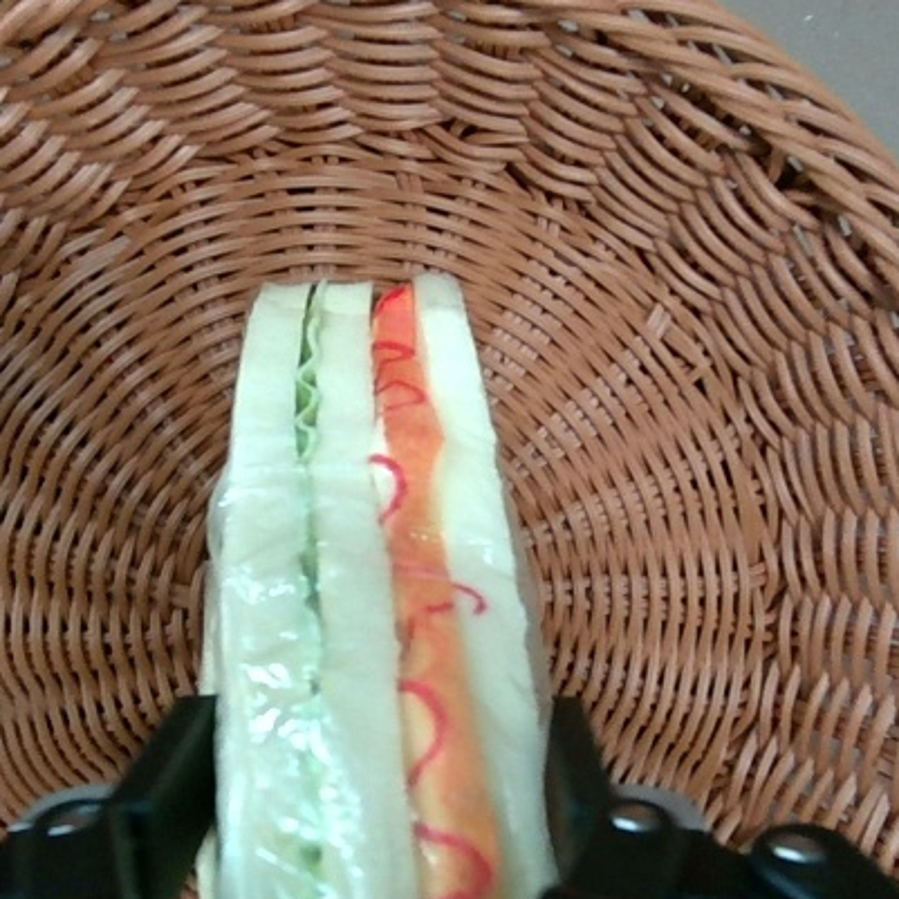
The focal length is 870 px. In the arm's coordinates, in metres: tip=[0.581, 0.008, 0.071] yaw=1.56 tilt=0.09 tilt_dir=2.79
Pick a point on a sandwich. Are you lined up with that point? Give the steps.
Sandwich: pixel (373, 646)
Going straight down, the gripper lands at: (387, 734)
Offset right in the picture ≈ -0.001 m
Offset up in the picture ≈ 0.025 m
Picture right, in the arm's axes = (cos(yaw), sin(yaw)) = (cos(1.56), sin(1.56)) = (0.011, 1.000)
Picture up, in the arm's axes = (-sin(yaw), cos(yaw)) = (-1.000, 0.011)
Move = offset right * picture right + offset up * picture up = -0.001 * (0.011, 1.000) + 0.025 * (-1.000, 0.011) = (-0.025, -0.001) m
New position = tip + move = (0.581, 0.008) + (-0.025, -0.001) = (0.556, 0.007) m
Length of the move = sqrt((-0.025)^2 + (-0.001)^2) = 0.025 m
Lined up (within 0.02 m)? 0.025 >= 0.02, so no
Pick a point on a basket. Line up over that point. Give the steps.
Basket: pixel (781, 355)
Going straight down, the gripper lands at: (387, 734)
Offset right in the picture ≈ 0.092 m
Offset up in the picture ≈ 0.072 m
Picture right, in the arm's axes = (cos(yaw), sin(yaw)) = (cos(1.56), sin(1.56)) = (0.011, 1.000)
Picture up, in the arm's axes = (-sin(yaw), cos(yaw)) = (-1.000, 0.011)
Move = offset right * picture right + offset up * picture up = 0.092 * (0.011, 1.000) + 0.072 * (-1.000, 0.011) = (-0.071, 0.093) m
New position = tip + move = (0.581, 0.008) + (-0.071, 0.093) = (0.510, 0.101) m
Length of the move = sqrt((-0.071)^2 + 0.093^2) = 0.117 m
Lined up to begin with (within 0.02 m)? 0.117 >= 0.02, so no
